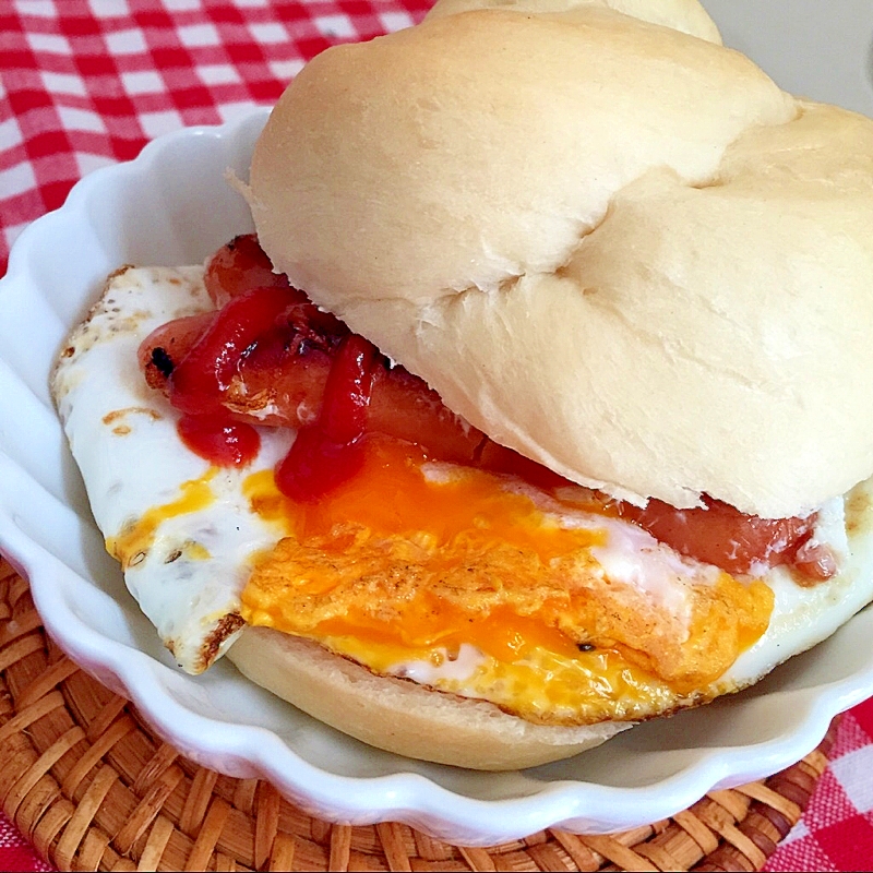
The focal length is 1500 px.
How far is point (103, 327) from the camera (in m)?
0.269
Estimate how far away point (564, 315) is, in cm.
21.4
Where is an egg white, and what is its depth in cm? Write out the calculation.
Location: (157, 466)
Endpoints: (111, 276), (213, 659)
Size in the image = sqrt((213 - 111)**2 + (659 - 276)**2) = 396 px
Real size ~ 6.4 cm
Distance = focal length * real size / size in the image = 1500 * 6.4 / 396 = 24.2 cm
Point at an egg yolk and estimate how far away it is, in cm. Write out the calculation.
Location: (490, 593)
Endpoints: (254, 510), (743, 649)
Size in the image = sqrt((743 - 254)**2 + (649 - 510)**2) = 508 px
Real size ~ 7.6 cm
Distance = focal length * real size / size in the image = 1500 * 7.6 / 508 = 22.4 cm
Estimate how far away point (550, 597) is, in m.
0.222
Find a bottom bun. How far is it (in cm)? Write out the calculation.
Location: (404, 709)
Endpoints: (227, 654), (613, 736)
Size in the image = sqrt((613 - 227)**2 + (736 - 654)**2) = 395 px
Real size ~ 6.0 cm
Distance = focal length * real size / size in the image = 1500 * 6.0 / 395 = 22.8 cm
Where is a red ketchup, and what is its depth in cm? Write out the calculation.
Location: (218, 378)
Endpoints: (199, 454), (253, 288)
Size in the image = sqrt((253 - 199)**2 + (454 - 288)**2) = 175 px
Real size ~ 2.8 cm
Distance = focal length * real size / size in the image = 1500 * 2.8 / 175 = 24.0 cm
